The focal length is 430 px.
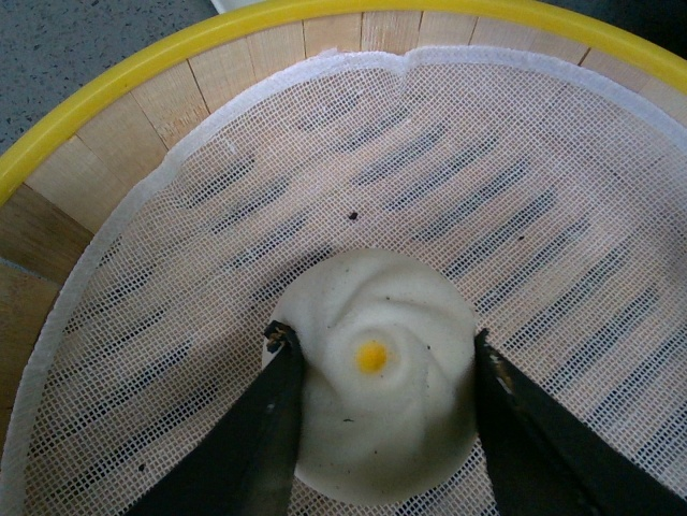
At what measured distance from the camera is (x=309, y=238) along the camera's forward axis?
0.432ft

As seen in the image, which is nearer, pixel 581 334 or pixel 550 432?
pixel 550 432

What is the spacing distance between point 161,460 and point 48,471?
27 millimetres

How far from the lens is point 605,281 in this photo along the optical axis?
0.127 m

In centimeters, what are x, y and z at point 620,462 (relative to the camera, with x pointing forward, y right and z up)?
(6.3, 4.1, -2.9)

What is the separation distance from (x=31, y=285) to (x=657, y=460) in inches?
6.49

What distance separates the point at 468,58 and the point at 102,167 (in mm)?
112

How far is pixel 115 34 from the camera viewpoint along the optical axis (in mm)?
198

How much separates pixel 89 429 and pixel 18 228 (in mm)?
53

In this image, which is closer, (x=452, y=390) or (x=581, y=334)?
(x=452, y=390)

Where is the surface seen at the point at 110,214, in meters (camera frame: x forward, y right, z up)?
(0.121, -0.066, 0.014)

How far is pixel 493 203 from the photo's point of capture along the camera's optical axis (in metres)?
0.137

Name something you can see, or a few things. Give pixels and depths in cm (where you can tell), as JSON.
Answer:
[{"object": "bun", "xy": [381, 398], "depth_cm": 8.3}, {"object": "white mesh liner", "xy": [506, 149]}]

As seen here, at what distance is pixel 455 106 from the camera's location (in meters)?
0.143

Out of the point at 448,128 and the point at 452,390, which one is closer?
the point at 452,390

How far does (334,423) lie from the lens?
0.083 m

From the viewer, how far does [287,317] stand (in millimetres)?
94

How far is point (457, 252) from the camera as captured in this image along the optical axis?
0.429 ft
